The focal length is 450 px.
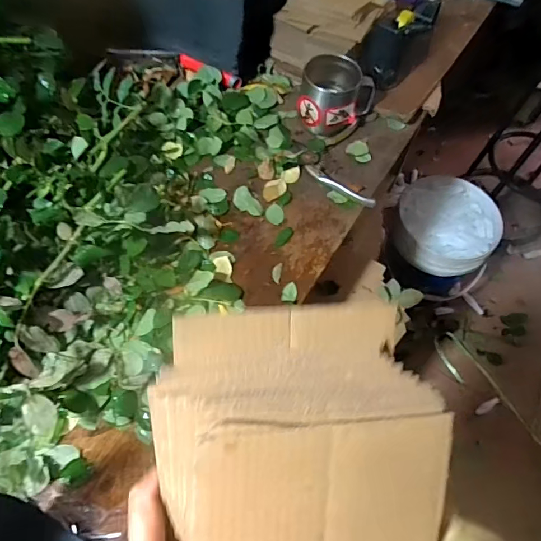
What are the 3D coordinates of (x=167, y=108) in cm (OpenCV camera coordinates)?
(-17.4, -27.4, 76.0)

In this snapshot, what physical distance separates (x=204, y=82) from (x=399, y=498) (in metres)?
0.75

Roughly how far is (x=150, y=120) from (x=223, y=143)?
5.44 inches

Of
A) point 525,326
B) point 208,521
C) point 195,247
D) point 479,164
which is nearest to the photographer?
point 208,521

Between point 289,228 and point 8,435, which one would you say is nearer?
point 8,435

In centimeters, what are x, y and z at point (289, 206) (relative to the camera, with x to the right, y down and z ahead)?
(3.0, -10.3, 72.2)

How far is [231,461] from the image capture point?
245 millimetres

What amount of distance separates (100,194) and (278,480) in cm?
47.2

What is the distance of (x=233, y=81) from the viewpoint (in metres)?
0.82

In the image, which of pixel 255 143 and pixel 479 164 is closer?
pixel 255 143

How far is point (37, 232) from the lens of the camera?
0.56 meters

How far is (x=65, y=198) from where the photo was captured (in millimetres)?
581

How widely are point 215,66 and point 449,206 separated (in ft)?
2.59

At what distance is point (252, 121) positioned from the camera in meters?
0.80

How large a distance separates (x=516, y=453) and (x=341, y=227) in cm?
109.4

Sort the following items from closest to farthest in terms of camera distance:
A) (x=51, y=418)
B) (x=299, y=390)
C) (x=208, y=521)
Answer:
1. (x=208, y=521)
2. (x=299, y=390)
3. (x=51, y=418)

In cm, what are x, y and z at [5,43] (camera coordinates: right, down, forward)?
(-34.9, -29.9, 59.0)

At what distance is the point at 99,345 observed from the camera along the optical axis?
1.865 feet

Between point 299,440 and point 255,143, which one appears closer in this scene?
point 299,440

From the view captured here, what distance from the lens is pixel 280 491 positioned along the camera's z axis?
25.5 cm

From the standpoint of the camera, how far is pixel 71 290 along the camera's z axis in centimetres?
57.4

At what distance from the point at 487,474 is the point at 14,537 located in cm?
134.3

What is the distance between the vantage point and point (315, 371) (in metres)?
0.30
